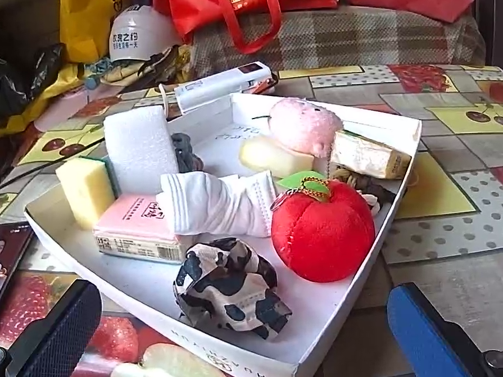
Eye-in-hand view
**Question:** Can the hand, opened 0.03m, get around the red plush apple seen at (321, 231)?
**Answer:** No

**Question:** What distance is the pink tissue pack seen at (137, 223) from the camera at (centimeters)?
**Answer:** 23cm

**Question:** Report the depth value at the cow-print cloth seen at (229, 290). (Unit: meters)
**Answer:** 0.17m

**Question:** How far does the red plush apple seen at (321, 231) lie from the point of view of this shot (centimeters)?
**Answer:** 19cm

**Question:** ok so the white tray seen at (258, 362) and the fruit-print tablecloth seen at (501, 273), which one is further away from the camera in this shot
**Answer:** The fruit-print tablecloth

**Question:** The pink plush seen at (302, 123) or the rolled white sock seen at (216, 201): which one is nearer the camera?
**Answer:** The rolled white sock

